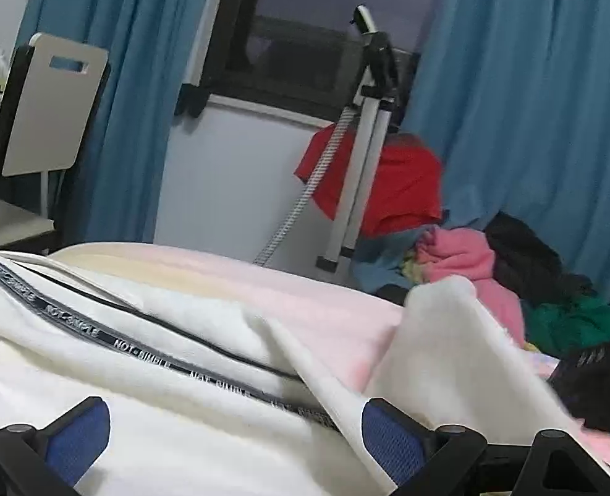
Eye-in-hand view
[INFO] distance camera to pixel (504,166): 1.56 meters
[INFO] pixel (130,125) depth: 1.65 meters
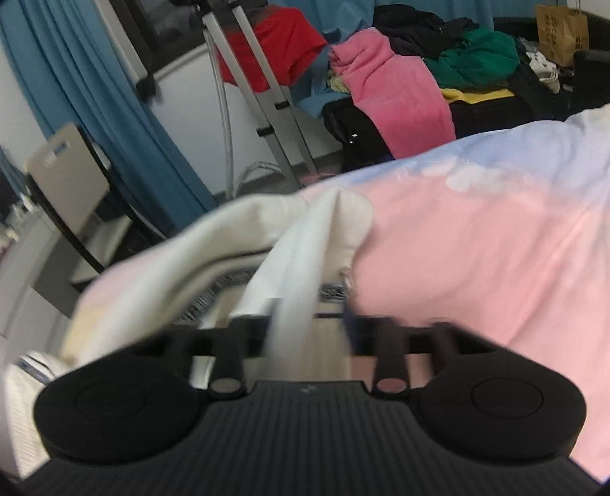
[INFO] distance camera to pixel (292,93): 1.09 meters
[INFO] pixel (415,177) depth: 0.27 meters
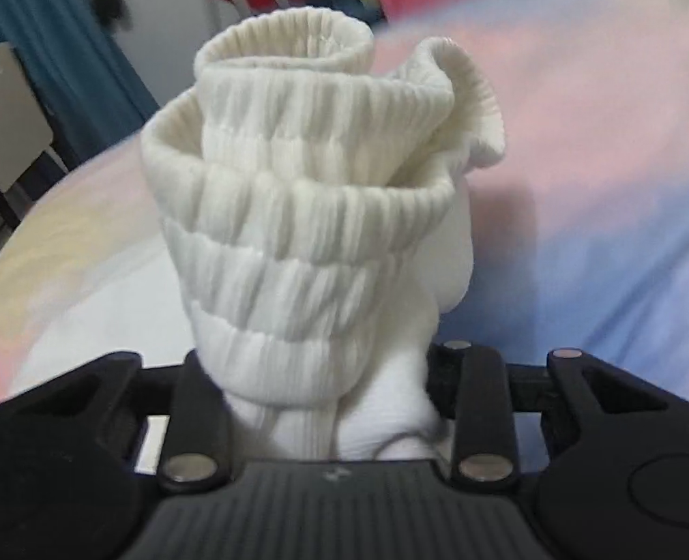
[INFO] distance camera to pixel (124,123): 1.82 meters
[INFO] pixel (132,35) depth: 1.68 meters
